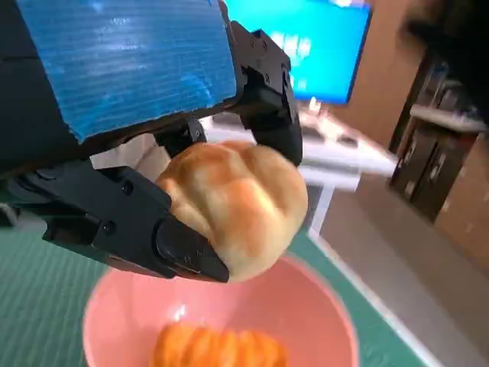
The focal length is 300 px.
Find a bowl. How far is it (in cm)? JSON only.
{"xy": [321, 306], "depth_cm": 24.3}
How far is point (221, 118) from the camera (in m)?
1.031
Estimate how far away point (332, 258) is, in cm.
47.3
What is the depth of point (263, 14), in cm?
92.2
